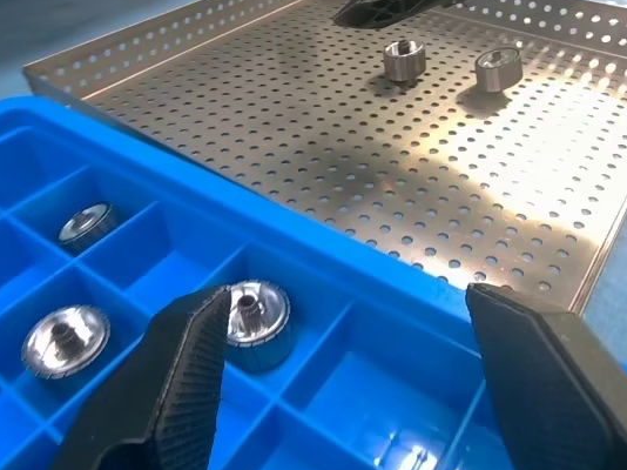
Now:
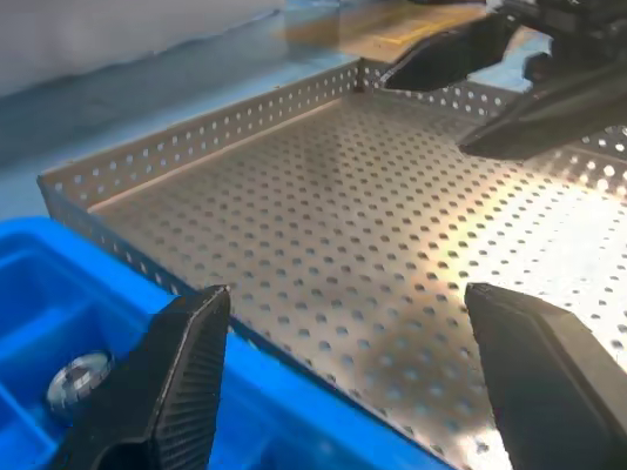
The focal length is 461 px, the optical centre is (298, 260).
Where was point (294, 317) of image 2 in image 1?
[266, 182]
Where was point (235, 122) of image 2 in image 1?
[207, 18]
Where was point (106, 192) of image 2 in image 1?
[89, 85]
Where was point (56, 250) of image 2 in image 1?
[54, 121]
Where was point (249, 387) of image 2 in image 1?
[225, 208]
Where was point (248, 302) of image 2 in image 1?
[226, 172]
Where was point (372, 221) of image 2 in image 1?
[338, 104]
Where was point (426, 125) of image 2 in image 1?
hidden
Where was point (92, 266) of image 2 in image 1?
[87, 131]
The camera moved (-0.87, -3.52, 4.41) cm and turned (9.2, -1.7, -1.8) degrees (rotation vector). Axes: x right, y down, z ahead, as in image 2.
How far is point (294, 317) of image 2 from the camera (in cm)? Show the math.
Same point in image 1: (266, 182)
Lens distortion: small
Without the rotation = (266, 182) rotated by (-9.2, 1.7, 1.8) degrees = (281, 256)
Disparity in y = 256 − 317 = -61 px
Pixels from centre = 256 − 260 = -4 px
Depth = (focal length × move down − pixels from centre × move ahead) / disparity = (461 × (-3.52) − (-4) × 4.41) / (-61) = (-1622.72 − (-17.64)) / (-61) = -1605.08 / (-61) = 26.3 cm
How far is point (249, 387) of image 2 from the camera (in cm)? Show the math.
Same point in image 1: (225, 208)
Lens distortion: small
Without the rotation = (225, 208) rotated by (-9.2, 1.7, 1.8) degrees = (240, 280)
Disparity in y = 280 − 387 = -107 px
Pixels from centre = 280 − 260 = 20 px
Depth = (focal length × move down − pixels from centre × move ahead) / disparity = (461 × (-3.52) − 20 × 4.41) / (-107) = (-1622.72 − 88.2) / (-107) = -1710.92 / (-107) = 16.0 cm
